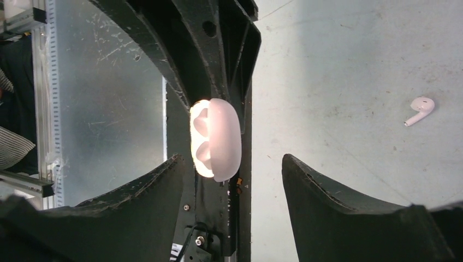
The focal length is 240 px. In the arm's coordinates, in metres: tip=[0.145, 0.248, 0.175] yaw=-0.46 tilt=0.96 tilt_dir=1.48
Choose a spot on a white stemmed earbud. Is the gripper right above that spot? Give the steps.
White stemmed earbud: at (421, 105)
Going straight down, the gripper lands at: (232, 159)
Error right in the picture: about 0.126 m
Error up in the picture: about 0.040 m
Picture right, in the arm's axes = (cos(yaw), sin(yaw)) = (cos(-0.46), sin(-0.46)) = (0.896, -0.444)
Picture up, in the arm's axes = (-sin(yaw), cos(yaw)) = (0.444, 0.896)
Move = error right * picture right + error up * picture up = 0.126 * (0.896, -0.444) + 0.040 * (0.444, 0.896) = (0.131, -0.020) m
Target = tip + move = (0.145, 0.248) + (0.131, -0.020) = (0.276, 0.228) m
Length of the move = sqrt(0.131^2 + (-0.020)^2) = 0.133 m
Lined up (within 0.02 m)? 0.133 >= 0.02, so no
